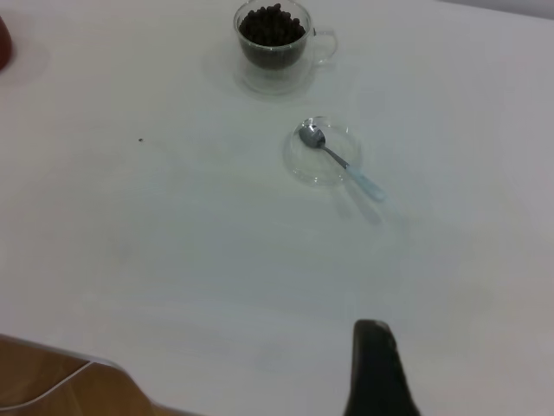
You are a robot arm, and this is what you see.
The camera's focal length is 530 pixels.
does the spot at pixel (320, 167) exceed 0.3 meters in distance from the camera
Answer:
yes
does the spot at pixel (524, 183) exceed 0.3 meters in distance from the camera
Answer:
yes
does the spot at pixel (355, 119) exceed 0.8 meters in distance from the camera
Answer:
no
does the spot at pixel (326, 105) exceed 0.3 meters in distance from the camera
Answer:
yes
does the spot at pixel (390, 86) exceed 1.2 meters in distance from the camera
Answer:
no
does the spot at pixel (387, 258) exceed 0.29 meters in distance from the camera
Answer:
yes
